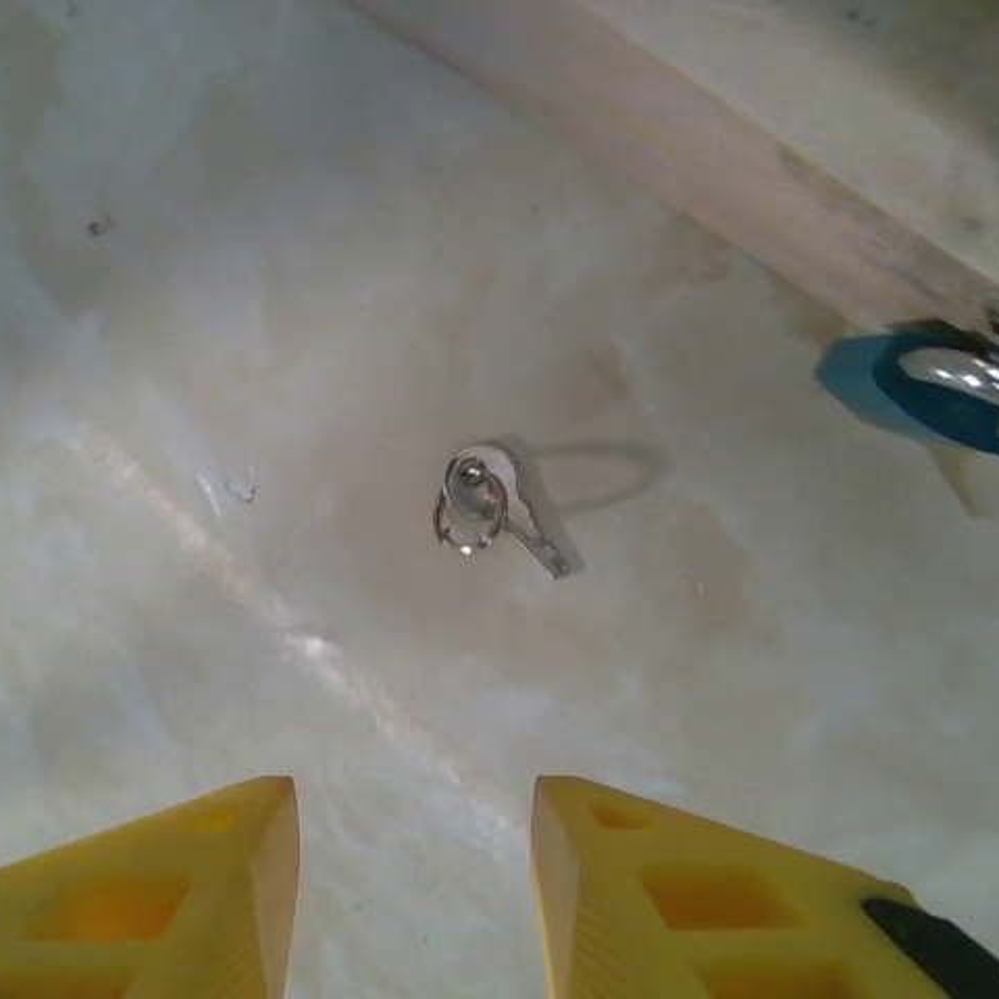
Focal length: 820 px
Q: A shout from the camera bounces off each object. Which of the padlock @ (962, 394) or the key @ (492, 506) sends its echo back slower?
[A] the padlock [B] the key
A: B
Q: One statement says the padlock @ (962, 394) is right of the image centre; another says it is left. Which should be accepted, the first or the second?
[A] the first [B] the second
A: A
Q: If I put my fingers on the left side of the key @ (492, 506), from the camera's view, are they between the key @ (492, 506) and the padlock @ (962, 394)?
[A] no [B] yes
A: A
